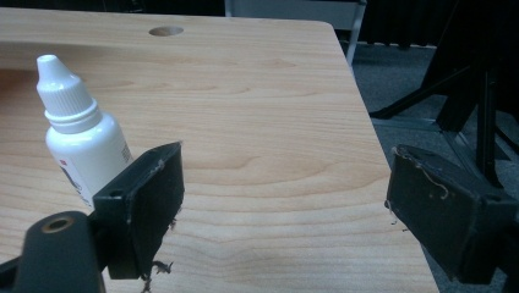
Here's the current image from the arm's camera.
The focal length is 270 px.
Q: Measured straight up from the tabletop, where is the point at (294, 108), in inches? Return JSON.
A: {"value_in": 0.0}
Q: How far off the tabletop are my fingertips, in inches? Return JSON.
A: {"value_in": 1.9}
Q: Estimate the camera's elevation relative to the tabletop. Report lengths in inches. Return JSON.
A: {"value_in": 5.0}
